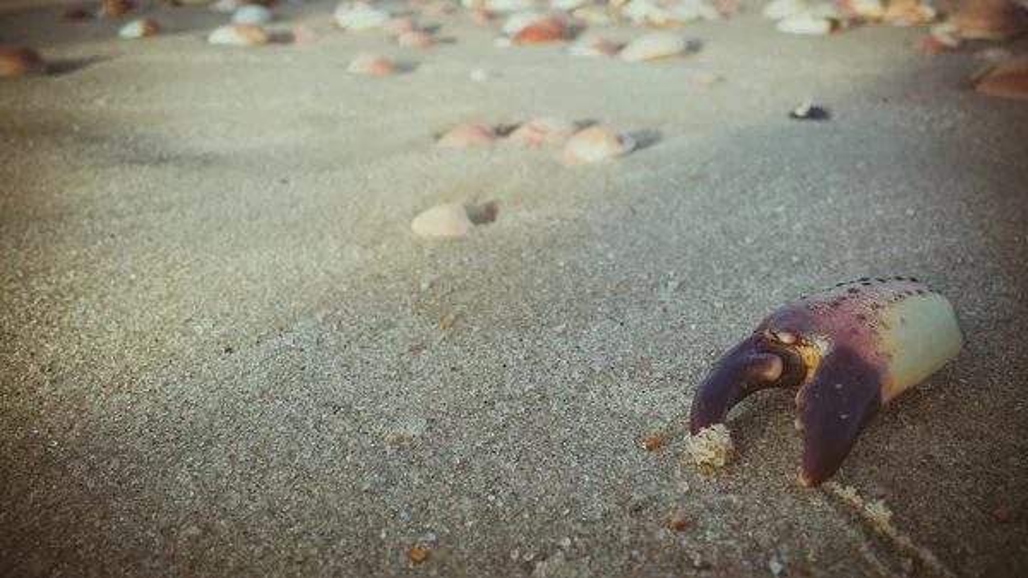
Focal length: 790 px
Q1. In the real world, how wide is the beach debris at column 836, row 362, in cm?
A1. 3.4

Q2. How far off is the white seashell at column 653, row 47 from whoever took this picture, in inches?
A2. 17.3

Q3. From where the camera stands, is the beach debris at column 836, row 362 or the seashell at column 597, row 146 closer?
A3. beach debris

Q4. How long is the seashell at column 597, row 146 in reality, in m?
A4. 0.028

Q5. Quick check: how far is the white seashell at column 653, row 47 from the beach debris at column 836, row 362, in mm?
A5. 303

